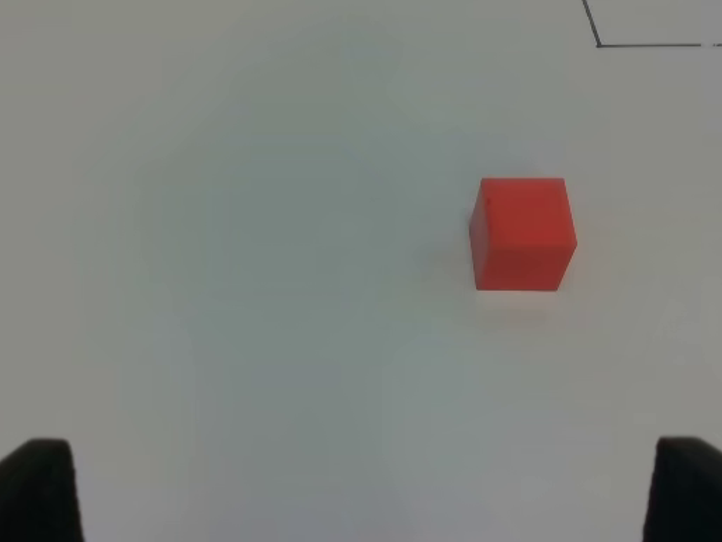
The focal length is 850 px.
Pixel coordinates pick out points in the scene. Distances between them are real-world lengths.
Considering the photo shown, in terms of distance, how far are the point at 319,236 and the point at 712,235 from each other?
205 mm

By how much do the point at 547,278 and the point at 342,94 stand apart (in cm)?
16.5

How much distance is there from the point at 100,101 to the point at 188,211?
3.63 inches

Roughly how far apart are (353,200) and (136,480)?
336mm

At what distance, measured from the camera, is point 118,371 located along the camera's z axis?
37.7cm

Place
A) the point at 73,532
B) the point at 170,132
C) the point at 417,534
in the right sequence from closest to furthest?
the point at 73,532 → the point at 417,534 → the point at 170,132

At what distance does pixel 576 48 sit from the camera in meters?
0.525

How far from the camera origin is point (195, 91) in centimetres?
47.8

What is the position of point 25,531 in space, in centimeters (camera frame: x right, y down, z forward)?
(-3.9, 3.1, 10.1)

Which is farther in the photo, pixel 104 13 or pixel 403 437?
pixel 104 13

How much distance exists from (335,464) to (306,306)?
79mm

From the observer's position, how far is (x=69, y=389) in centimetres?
36.9

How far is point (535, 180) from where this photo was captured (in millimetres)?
406

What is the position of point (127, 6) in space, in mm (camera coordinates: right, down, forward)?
(-141, -160, 513)

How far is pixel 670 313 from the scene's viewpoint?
1.374ft

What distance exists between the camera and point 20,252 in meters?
0.408

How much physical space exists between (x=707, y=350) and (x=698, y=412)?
0.034 meters

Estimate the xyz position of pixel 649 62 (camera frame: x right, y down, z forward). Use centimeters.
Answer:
(17.5, -12.7, 52.2)

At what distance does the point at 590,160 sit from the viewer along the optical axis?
0.473 m

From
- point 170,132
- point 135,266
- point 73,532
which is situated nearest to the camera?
point 73,532

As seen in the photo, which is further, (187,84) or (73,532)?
(187,84)

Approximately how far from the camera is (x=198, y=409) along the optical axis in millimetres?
370
